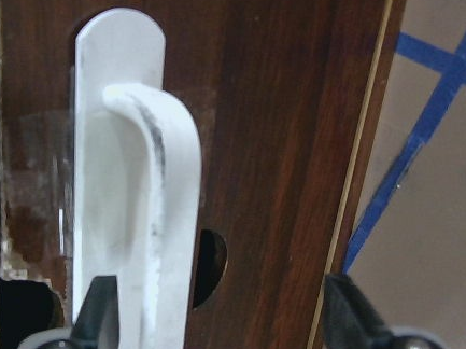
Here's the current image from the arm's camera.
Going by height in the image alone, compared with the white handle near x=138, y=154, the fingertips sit lower.
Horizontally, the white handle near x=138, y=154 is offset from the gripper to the left.
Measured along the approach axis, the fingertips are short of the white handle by 0.3 inches.
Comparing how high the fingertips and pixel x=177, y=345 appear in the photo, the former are higher.
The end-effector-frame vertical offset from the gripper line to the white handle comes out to 1.7 inches up.
